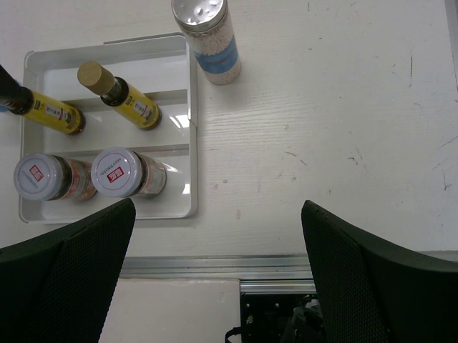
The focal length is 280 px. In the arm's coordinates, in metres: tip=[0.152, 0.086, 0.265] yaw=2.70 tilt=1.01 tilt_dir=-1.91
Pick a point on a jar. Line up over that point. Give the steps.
Jar: at (123, 173)
Going straight down, the gripper lands at: (253, 208)
Offset right in the image ≈ -0.146 m
Offset up in the image ≈ 0.039 m
Image right, in the arm's axes = (cos(yaw), sin(yaw)) = (cos(2.70), sin(2.70)) = (-0.904, 0.427)
Image up, in the arm's axes = (-sin(yaw), cos(yaw)) = (-0.427, -0.904)
Move = offset right × image right + offset up × image up = -0.146 × (-0.904, 0.427) + 0.039 × (-0.427, -0.904) = (0.115, -0.098) m
Target = tip + move = (0.152, 0.086) + (0.115, -0.098) = (0.267, -0.012) m
Length of the move = √(0.115² + (-0.098)²) = 0.151 m
Already lined up (within 0.02 m)? 0.151 ≥ 0.02, so no
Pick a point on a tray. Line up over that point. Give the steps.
Tray: at (158, 64)
Going straight down, the gripper lands at: (253, 208)
Offset right in the image ≈ -0.148 m
Offset up in the image ≈ 0.225 m
Image right, in the arm's axes = (cos(yaw), sin(yaw)) = (cos(2.70), sin(2.70)) = (-0.904, 0.427)
Image up, in the arm's axes = (-sin(yaw), cos(yaw)) = (-0.427, -0.904)
Move = offset right × image right + offset up × image up = -0.148 × (-0.904, 0.427) + 0.225 × (-0.427, -0.904) = (0.038, -0.267) m
Target = tip + move = (0.152, 0.086) + (0.038, -0.267) = (0.190, -0.181) m
Length of the move = √(0.038² + (-0.267)²) = 0.270 m
Already lined up (within 0.02 m)? 0.270 ≥ 0.02, so no
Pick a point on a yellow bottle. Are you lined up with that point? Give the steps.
Yellow bottle: at (117, 93)
Going straight down, the gripper lands at: (253, 208)
Offset right in the image ≈ -0.147 m
Offset up in the image ≈ 0.130 m
Image right, in the arm's axes = (cos(yaw), sin(yaw)) = (cos(2.70), sin(2.70)) = (-0.904, 0.427)
Image up, in the arm's axes = (-sin(yaw), cos(yaw)) = (-0.427, -0.904)
Move = offset right × image right + offset up × image up = -0.147 × (-0.904, 0.427) + 0.130 × (-0.427, -0.904) = (0.077, -0.180) m
Target = tip + move = (0.152, 0.086) + (0.077, -0.180) = (0.229, -0.094) m
Length of the move = √(0.077² + (-0.180)²) = 0.196 m
Lined up (within 0.02 m)? 0.196 ≥ 0.02, so no
